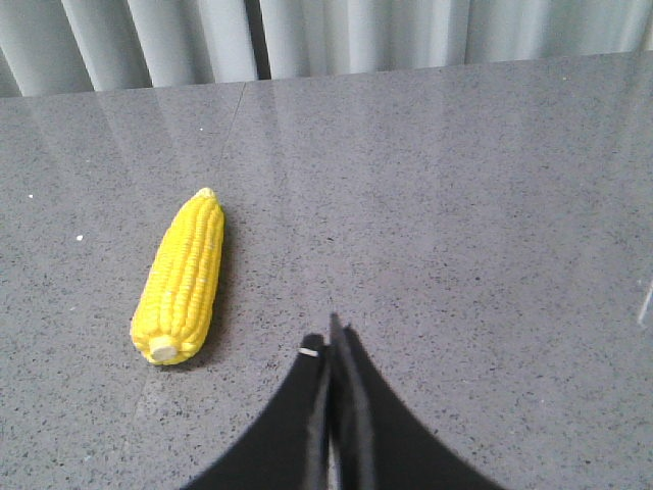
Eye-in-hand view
The distance from the camera to the surface at 485,389 is thirty-one centimetres.
The photo places the surface at 23,79 at a depth of seventy-three centimetres.
The surface at 123,296 lies at roughly forty centimetres from the camera.
The z-distance from the camera to the surface at 597,275 is thirty-eight centimetres.
